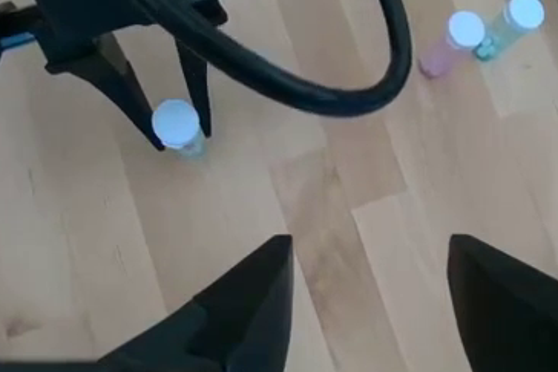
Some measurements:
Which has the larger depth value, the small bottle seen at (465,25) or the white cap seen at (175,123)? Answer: Of the pair the small bottle seen at (465,25) and the white cap seen at (175,123), the one farther out is the small bottle.
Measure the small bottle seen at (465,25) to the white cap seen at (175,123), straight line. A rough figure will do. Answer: Measured point to point, the small bottle seen at (465,25) and the white cap seen at (175,123) are 20 cm apart.
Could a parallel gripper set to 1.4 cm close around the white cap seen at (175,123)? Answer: no
